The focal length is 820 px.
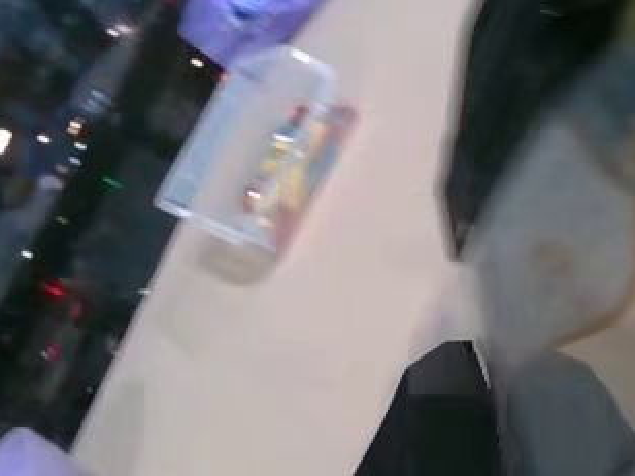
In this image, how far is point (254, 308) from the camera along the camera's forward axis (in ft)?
1.309

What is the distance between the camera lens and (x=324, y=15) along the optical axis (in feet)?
1.742

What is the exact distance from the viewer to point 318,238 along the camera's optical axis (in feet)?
1.239

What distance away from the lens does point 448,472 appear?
66mm

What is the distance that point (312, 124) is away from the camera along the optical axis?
0.420m

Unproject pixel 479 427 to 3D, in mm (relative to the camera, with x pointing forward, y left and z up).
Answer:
(71, -14, -17)

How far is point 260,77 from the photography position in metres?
0.473

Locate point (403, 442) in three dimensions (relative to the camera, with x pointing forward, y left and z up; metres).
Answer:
(0.070, -0.007, -0.018)

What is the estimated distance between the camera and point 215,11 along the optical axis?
0.559m

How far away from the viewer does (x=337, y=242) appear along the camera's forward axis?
35.7cm

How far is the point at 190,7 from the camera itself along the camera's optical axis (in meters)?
0.580
